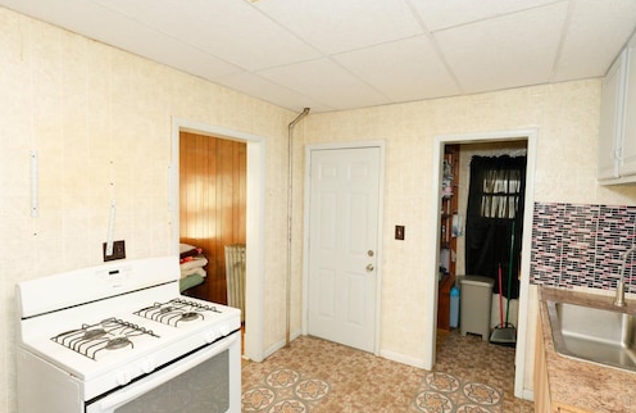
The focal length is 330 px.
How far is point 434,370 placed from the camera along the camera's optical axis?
9.25 ft

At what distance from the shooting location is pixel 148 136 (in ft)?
7.29

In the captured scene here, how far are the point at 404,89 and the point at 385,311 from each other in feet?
6.55

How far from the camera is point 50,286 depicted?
1.76 metres

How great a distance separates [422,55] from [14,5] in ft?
6.53

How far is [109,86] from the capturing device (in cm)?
203

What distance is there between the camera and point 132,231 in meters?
2.16

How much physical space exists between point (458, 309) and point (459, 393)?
133 cm

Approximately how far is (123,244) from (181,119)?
91cm

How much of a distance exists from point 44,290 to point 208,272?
243cm

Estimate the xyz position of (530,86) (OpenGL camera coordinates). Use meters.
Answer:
(1.59, 0.89, -2.28)

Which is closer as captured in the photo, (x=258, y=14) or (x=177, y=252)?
(x=258, y=14)

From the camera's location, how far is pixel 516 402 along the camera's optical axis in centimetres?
232

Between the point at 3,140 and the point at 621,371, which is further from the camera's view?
the point at 3,140

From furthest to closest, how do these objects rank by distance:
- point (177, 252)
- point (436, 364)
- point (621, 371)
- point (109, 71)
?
point (436, 364) > point (177, 252) > point (109, 71) > point (621, 371)

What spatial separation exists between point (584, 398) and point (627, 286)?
144 centimetres

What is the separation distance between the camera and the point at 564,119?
7.10ft

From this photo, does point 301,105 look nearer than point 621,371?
No

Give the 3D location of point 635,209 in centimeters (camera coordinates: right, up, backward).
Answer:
(211, -2, -195)

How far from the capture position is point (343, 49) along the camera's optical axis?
1864 millimetres

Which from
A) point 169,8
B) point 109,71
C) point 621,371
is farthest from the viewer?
point 109,71

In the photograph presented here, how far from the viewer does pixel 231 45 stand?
1916mm

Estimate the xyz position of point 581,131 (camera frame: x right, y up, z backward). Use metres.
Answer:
(1.86, 0.53, -2.11)
